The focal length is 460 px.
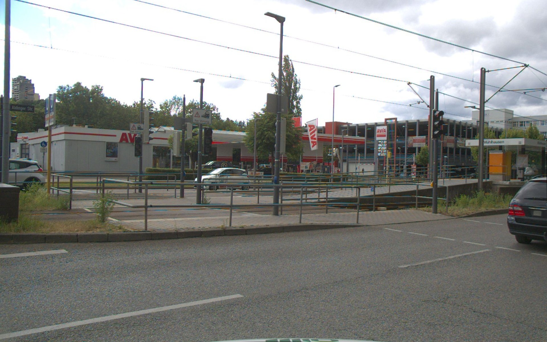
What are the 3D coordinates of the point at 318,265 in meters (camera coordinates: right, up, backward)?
(0.62, -1.44, -7.13)

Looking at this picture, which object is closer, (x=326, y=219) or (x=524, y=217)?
(x=524, y=217)

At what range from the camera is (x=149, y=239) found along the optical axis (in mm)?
8573

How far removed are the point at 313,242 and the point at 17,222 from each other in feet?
18.1

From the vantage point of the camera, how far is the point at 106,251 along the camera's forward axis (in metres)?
7.53

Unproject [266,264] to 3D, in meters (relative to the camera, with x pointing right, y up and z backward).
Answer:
(-0.17, -1.41, -7.04)

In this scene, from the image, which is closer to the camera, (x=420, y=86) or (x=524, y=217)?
(x=524, y=217)

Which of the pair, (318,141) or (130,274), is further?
(318,141)

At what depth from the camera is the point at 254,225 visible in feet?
33.5

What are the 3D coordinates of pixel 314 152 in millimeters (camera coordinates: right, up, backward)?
(5266, 2163, -66996)

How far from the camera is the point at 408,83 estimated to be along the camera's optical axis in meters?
31.3

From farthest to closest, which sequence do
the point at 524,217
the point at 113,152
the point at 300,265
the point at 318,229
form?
the point at 113,152
the point at 318,229
the point at 524,217
the point at 300,265

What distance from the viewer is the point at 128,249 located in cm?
777

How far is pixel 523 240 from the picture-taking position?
9965mm

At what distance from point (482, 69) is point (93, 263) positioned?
2608 cm

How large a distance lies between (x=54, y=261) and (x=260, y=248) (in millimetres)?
3341

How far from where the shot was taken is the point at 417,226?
12.4 m

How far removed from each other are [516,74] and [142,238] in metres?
23.9

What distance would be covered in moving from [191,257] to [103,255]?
1.35m

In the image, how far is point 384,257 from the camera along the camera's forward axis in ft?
26.3

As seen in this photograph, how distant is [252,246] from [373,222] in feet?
16.5

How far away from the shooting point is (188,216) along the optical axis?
11.9m

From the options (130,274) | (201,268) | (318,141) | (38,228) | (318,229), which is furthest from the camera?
(318,141)
